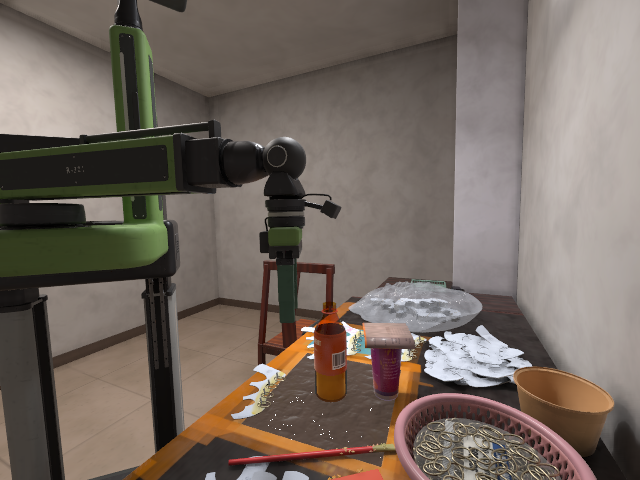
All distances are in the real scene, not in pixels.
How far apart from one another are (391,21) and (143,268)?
8.137ft

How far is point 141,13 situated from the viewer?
2094 millimetres

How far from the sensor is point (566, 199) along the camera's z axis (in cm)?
76.6

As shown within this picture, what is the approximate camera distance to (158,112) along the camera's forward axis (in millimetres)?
3004

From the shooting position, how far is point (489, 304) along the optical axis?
1.263 meters

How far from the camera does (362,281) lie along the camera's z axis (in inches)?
116.46

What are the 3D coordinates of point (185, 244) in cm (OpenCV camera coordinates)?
(-153.2, 5.1, 333.3)

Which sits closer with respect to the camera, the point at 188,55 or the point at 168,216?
the point at 188,55

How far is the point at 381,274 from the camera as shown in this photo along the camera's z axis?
2.868 m

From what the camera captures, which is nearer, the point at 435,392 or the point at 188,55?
the point at 435,392

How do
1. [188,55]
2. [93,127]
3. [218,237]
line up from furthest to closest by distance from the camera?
[218,237], [188,55], [93,127]

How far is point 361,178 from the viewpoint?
2868 mm

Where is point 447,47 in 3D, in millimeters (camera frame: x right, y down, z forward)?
(1069, -1614, 2454)

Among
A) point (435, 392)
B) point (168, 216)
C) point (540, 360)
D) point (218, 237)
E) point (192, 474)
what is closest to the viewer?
point (192, 474)

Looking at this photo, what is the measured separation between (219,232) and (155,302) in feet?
9.676

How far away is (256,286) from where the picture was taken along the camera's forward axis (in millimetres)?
3539

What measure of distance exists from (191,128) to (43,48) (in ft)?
8.989

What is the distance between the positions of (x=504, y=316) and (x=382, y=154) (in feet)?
6.496

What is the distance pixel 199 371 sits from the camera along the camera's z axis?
217.1 centimetres

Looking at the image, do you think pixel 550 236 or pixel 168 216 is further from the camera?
pixel 168 216

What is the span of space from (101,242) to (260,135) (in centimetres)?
298.5

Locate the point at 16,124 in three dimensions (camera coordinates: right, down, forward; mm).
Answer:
(-2121, -807, 2045)

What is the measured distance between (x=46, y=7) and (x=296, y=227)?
288.5 cm
